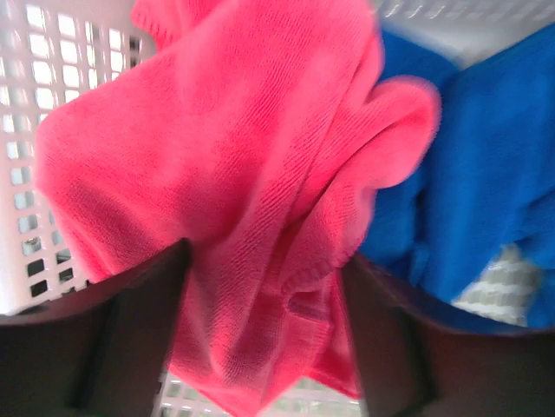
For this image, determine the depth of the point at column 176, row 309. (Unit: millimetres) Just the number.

140

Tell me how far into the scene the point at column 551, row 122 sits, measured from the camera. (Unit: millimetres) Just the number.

151

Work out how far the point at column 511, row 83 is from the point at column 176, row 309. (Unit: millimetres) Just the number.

174

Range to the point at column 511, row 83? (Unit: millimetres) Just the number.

147

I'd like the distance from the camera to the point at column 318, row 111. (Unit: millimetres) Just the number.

118

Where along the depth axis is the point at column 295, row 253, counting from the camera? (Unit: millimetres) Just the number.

131

